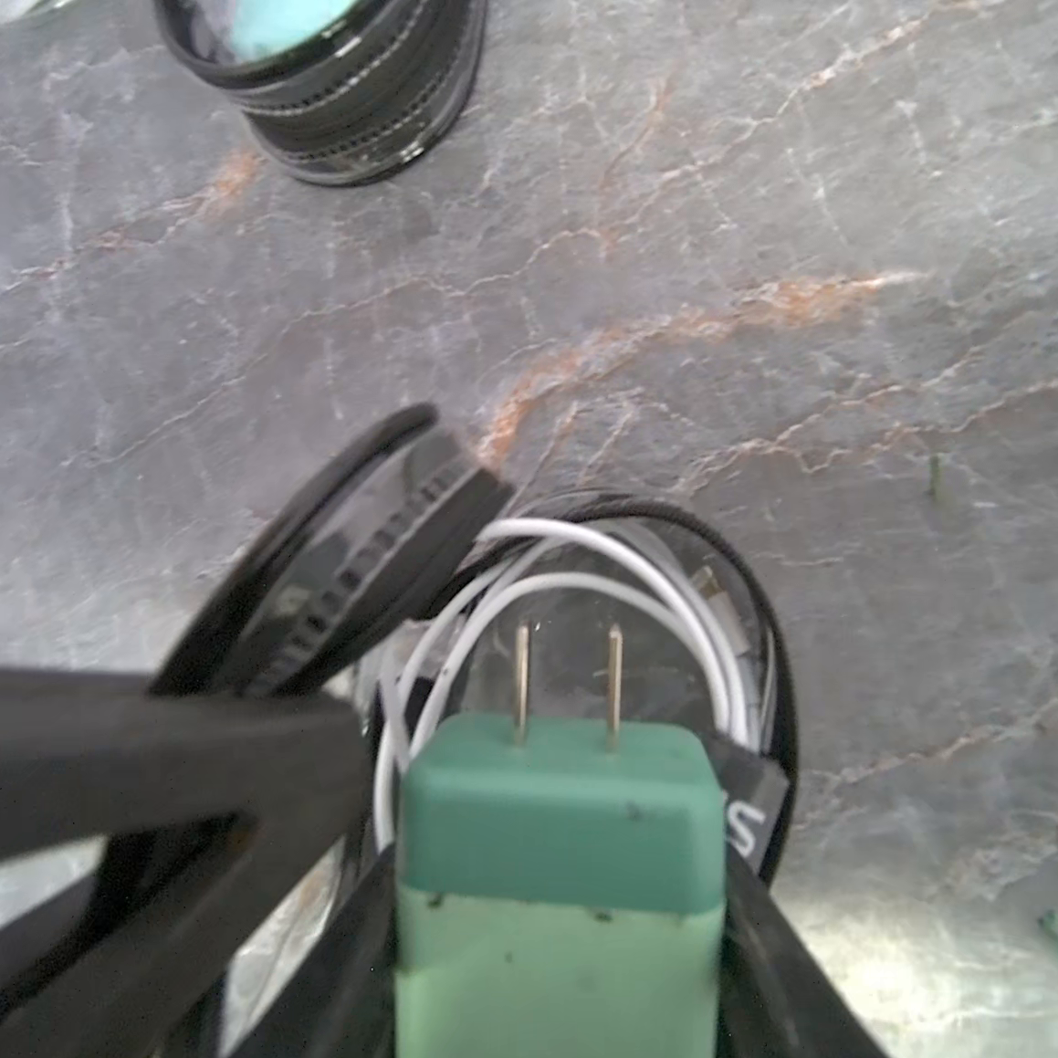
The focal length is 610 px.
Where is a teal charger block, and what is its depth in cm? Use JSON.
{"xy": [562, 853], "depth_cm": 7.2}
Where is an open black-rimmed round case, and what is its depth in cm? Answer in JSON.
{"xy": [762, 664], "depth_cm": 13.5}
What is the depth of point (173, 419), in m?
0.18
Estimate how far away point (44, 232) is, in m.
0.20
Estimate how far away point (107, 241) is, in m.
0.19
